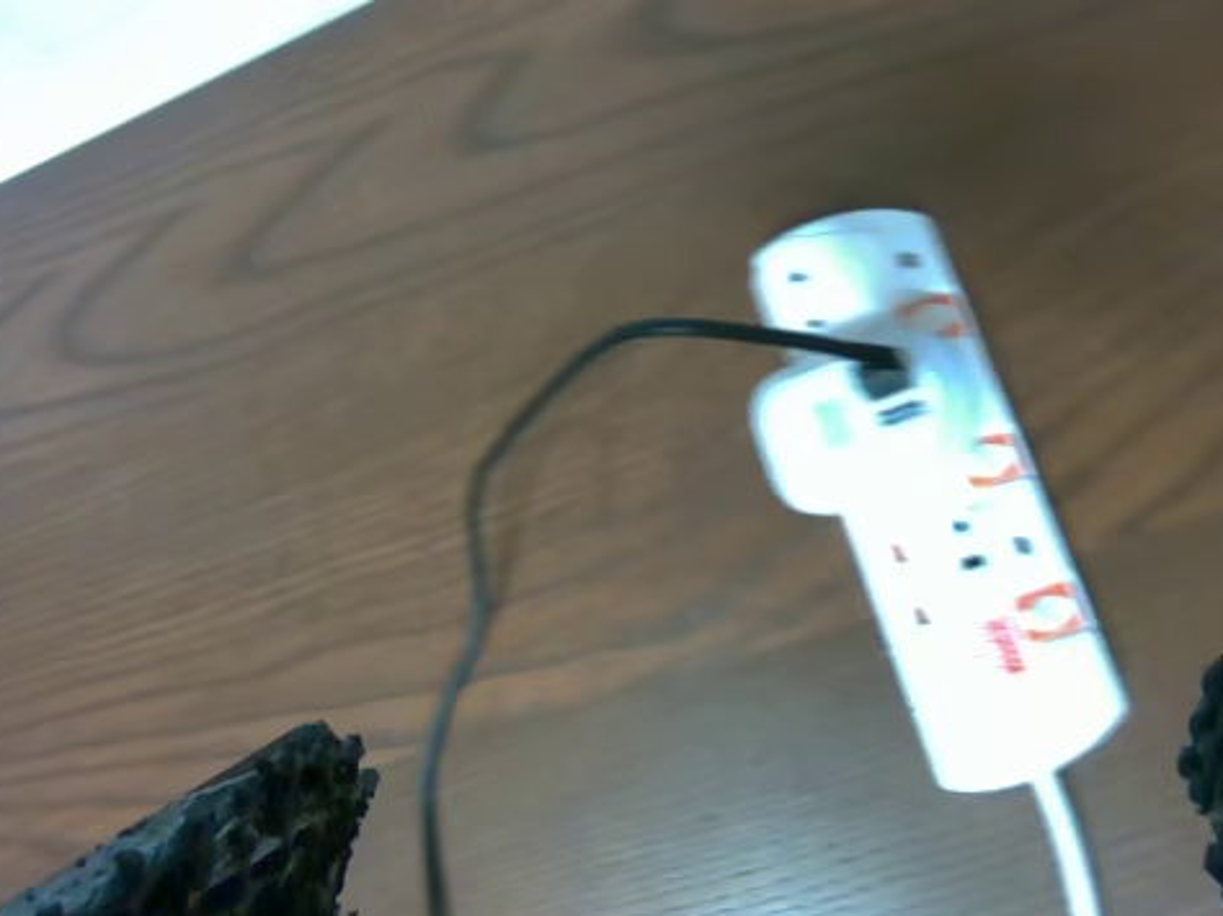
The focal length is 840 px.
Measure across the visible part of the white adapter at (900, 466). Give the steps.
Physical span: about 21.0 cm
Endpoints: (803, 228), (1028, 780)
Span in the image = sqrt((1028 - 803)^2 + (780 - 228)^2) = 596 px
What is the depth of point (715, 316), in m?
0.35
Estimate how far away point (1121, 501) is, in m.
0.30
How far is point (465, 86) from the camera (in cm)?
39.4
